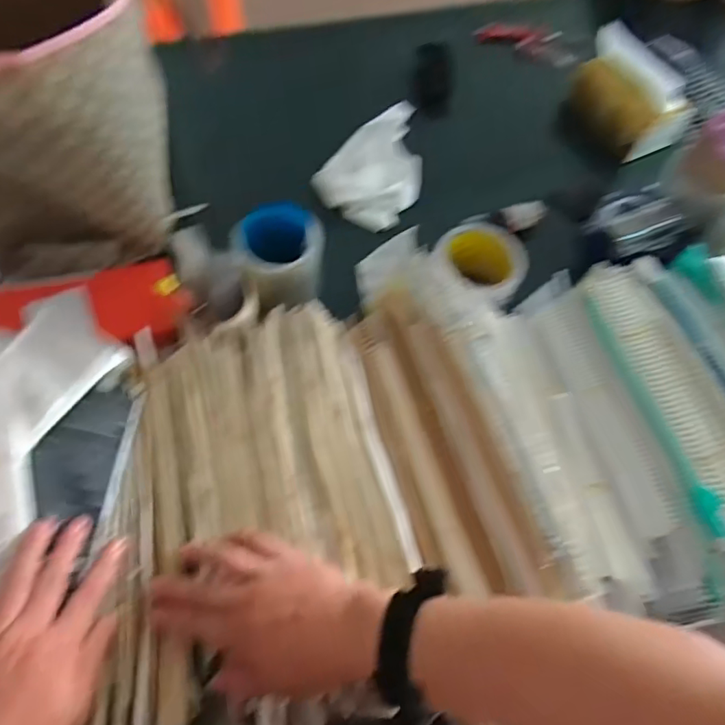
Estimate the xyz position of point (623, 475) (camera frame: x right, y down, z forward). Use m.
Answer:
(0.246, 0.106, 0.514)

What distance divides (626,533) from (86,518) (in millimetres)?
464

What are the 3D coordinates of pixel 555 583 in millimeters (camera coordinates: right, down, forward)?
(161, 184, 457)

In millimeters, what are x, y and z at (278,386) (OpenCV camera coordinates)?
(-82, 23, 525)

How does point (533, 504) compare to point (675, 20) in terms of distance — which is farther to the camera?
point (675, 20)

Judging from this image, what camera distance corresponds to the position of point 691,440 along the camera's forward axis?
1.681 ft

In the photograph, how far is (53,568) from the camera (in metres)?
0.405

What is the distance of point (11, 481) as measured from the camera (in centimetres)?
41.8

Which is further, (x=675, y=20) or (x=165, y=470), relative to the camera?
(x=675, y=20)

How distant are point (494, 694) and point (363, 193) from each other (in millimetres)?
589

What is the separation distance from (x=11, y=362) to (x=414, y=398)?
0.352m

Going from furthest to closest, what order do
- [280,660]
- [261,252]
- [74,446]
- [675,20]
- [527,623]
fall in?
[675,20] → [261,252] → [74,446] → [280,660] → [527,623]

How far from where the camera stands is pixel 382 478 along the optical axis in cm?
48.9

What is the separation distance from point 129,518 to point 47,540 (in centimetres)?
6.1

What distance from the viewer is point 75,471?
1.508 feet

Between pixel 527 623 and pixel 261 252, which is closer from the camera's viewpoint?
pixel 527 623

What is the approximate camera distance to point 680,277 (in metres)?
0.611

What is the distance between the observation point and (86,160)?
49.4cm

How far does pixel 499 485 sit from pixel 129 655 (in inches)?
12.89

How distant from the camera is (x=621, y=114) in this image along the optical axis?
0.782 m

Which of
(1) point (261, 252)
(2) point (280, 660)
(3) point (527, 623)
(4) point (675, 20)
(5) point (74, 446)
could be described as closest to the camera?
(3) point (527, 623)

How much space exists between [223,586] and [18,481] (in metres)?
0.181

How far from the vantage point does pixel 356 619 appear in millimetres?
368
